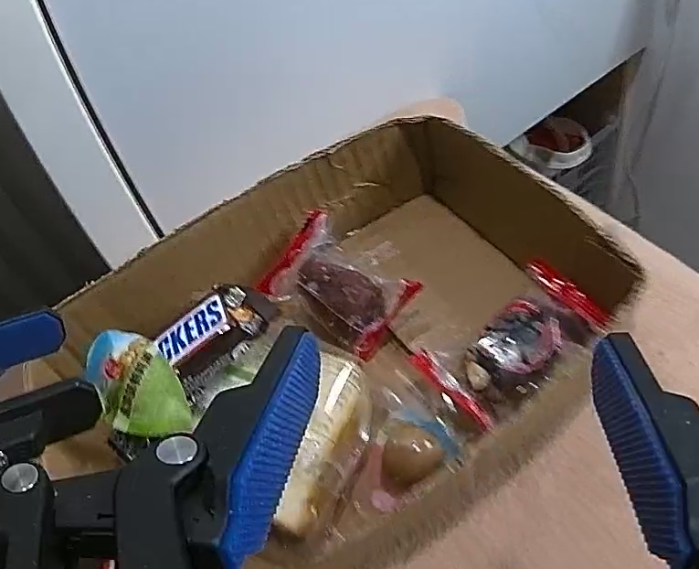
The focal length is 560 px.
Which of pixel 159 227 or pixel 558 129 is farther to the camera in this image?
pixel 558 129

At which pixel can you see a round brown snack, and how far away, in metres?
(415, 448), 0.225 metres

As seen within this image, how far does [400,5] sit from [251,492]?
0.376 metres

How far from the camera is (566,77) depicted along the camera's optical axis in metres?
0.553

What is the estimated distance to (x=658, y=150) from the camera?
71.3 cm

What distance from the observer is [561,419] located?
242mm

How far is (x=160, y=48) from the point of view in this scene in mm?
295

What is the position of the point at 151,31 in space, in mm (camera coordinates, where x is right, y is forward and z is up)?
(-119, 285, 138)

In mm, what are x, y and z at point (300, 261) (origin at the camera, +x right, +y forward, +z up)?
(-26, 292, 12)

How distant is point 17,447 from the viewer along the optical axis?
140mm

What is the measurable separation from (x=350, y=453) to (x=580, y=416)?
10.7 centimetres

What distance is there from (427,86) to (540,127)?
0.342m

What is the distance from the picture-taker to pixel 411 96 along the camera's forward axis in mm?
437

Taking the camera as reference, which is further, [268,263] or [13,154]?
[13,154]

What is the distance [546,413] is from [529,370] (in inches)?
0.90

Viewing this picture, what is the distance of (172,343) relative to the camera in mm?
234

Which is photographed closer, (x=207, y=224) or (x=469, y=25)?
(x=207, y=224)

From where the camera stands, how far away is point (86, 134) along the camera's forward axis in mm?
294
